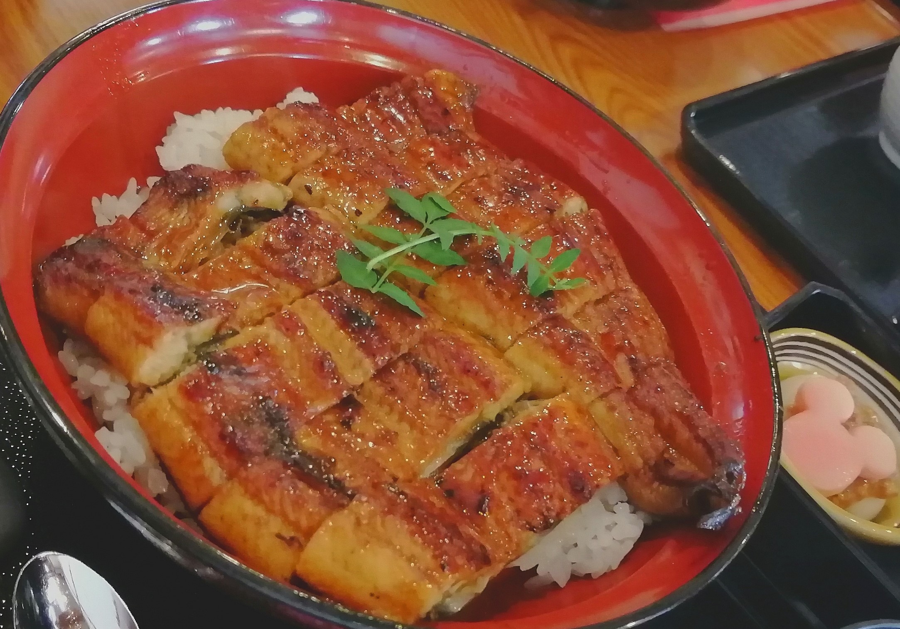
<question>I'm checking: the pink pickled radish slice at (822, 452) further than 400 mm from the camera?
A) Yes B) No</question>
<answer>B</answer>
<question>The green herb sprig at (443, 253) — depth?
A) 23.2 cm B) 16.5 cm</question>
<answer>A</answer>
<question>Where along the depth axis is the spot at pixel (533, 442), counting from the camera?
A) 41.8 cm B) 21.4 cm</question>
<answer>B</answer>
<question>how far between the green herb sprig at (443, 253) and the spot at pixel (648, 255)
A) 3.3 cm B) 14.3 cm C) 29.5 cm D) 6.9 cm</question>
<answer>D</answer>
